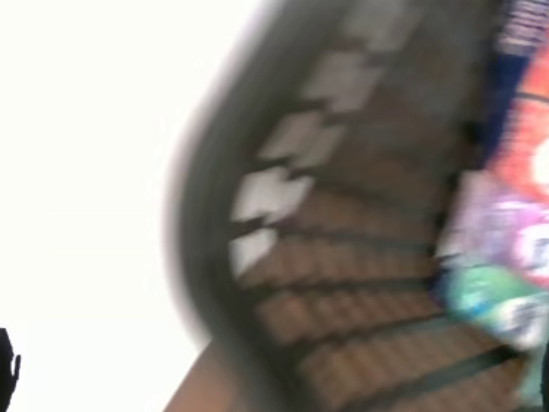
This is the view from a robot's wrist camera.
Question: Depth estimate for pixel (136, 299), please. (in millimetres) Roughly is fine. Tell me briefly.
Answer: 491 millimeters from the camera.

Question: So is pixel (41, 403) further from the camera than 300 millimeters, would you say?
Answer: yep

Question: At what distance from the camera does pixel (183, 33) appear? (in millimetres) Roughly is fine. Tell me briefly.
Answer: I'd say 358 millimeters.

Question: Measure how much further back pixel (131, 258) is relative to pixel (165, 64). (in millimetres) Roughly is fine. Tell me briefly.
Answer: That's about 91 millimeters.

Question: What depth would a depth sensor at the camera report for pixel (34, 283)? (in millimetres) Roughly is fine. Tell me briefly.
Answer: 413 millimeters from the camera.

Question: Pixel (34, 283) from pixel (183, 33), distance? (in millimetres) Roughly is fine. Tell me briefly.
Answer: It's about 253 millimeters.

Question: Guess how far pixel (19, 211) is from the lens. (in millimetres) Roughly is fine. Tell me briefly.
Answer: I'd estimate 392 millimeters.

